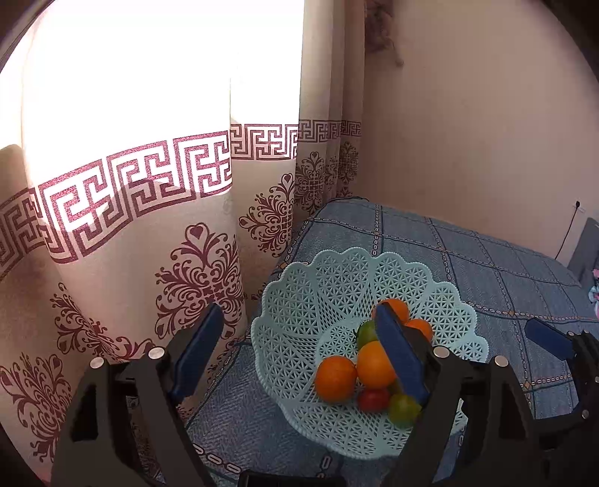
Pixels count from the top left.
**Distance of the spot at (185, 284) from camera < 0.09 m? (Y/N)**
N

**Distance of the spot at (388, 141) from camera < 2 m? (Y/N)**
Y

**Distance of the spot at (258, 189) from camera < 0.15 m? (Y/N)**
N

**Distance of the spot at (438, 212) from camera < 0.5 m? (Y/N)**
N

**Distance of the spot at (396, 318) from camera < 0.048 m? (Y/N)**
N

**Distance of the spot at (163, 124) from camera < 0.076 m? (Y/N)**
N

